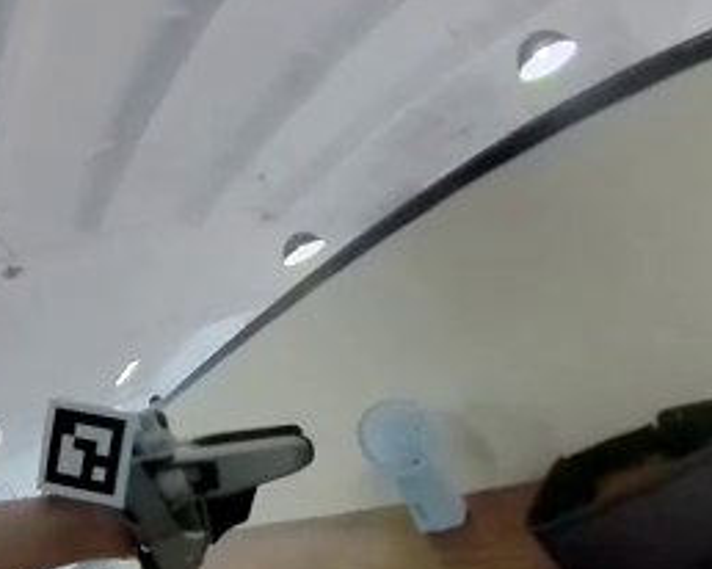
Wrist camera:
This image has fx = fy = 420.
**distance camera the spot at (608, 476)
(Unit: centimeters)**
27.9 cm, roughly.

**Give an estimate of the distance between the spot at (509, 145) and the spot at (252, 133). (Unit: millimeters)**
Roughly 4509 mm in a straight line.

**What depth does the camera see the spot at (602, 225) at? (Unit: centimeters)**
Close to 29.7 cm.

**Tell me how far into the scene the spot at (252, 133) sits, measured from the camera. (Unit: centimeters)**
Depth: 443.8 cm.

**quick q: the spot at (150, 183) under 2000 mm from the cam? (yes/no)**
No.

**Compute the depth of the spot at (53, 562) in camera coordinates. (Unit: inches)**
Roughly 7.5 in.

